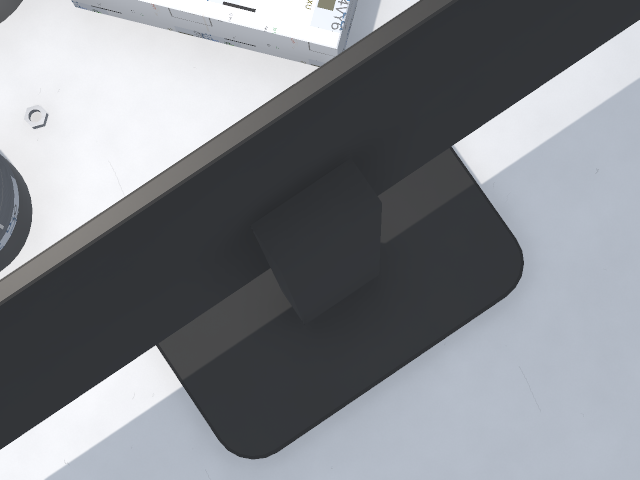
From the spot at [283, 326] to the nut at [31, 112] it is 210 millimetres.
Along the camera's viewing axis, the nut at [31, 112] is 1040 millimetres out.
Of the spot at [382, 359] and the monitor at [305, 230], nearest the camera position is the monitor at [305, 230].
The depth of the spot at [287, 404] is 1002 millimetres.
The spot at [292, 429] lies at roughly 1000 millimetres from the camera.
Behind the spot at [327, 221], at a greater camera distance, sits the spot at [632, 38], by 294 millimetres.
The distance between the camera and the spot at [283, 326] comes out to 1009 millimetres.
